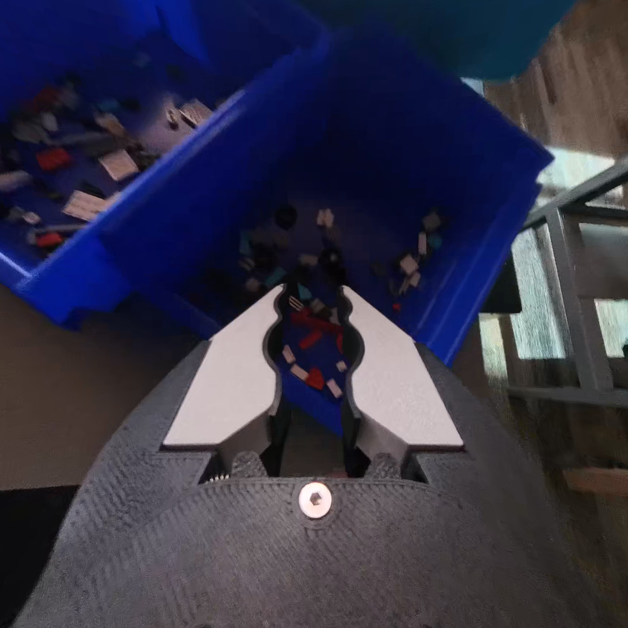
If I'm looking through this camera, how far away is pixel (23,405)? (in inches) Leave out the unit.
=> 8.3
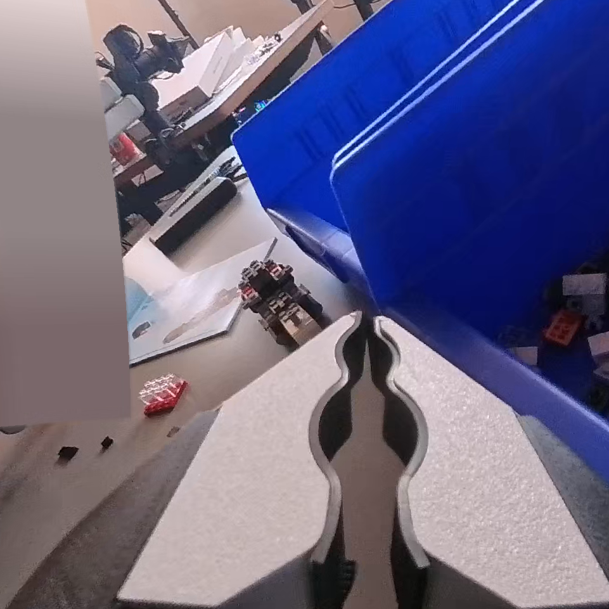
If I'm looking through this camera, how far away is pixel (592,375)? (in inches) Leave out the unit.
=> 6.9
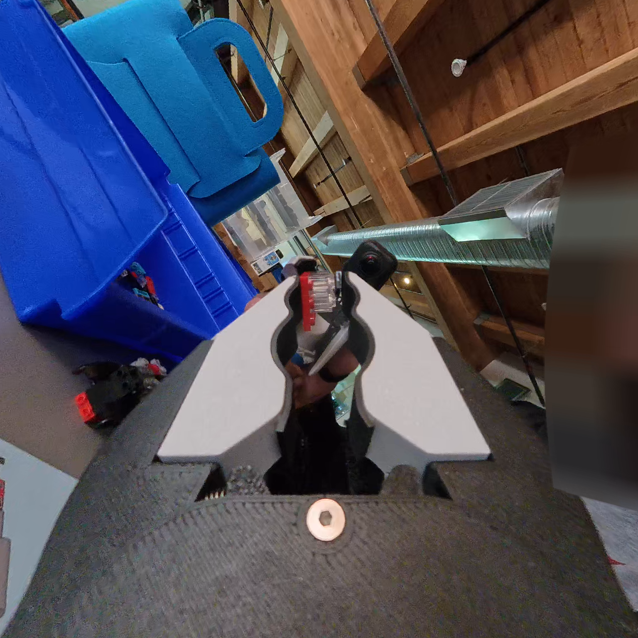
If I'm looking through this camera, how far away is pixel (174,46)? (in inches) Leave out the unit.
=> 18.2
